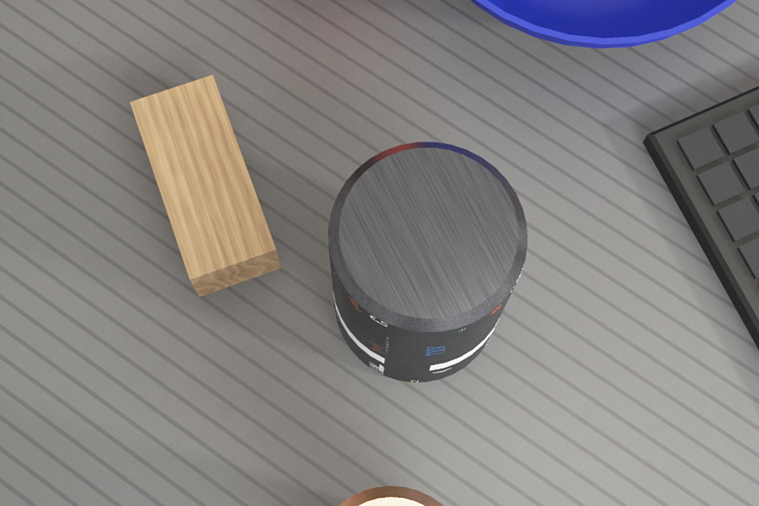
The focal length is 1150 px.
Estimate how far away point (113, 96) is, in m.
0.556
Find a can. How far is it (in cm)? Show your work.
Position in the image: (424, 258)
Opposite edges: (330, 216), (507, 302)
Span in the image = √((507 − 330)² + (302 − 216)²) = 197 px
Real span ≈ 7.2 cm
Distance = focal length × real span / span in the image = 1150 × 7.2 / 197 = 42.0 cm
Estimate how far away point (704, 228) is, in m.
0.526
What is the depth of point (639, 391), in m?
0.518
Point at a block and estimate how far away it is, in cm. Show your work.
Position in the image: (205, 186)
Opposite edges: (172, 88), (239, 282)
Span in the image = √((239 − 172)² + (282 − 88)²) = 205 px
Real span ≈ 9.4 cm
Distance = focal length × real span / span in the image = 1150 × 9.4 / 205 = 52.7 cm
